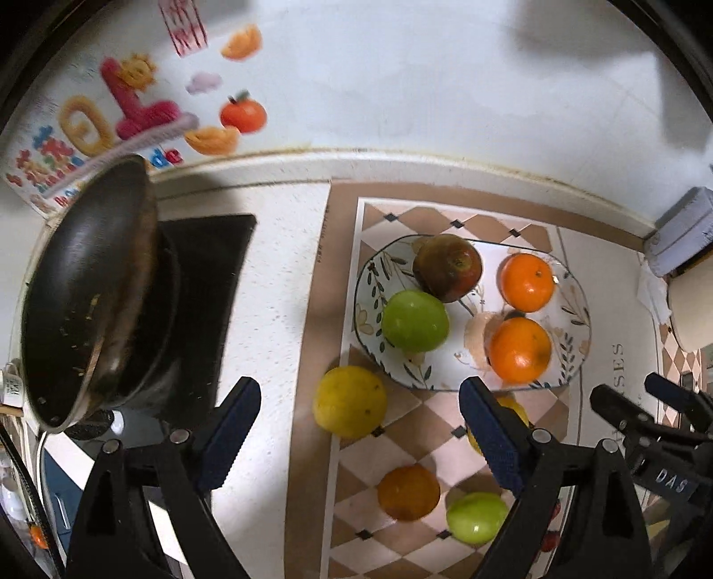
- Is the surface at (227, 197) or is the red apple located at (448, 267) the farther one from the camera?
A) the red apple located at (448, 267) B) the surface at (227, 197)
- B) the surface at (227, 197)
- From where the camera is, is the surface at (581, 323) the more distant one compared to the surface at (407, 165)?
A) Yes B) No
- B) No
- how far is the green apple located at (415, 321) from the surface at (227, 197) in real life
A) 32.1 centimeters B) 17.4 centimeters
- A) 32.1 centimeters
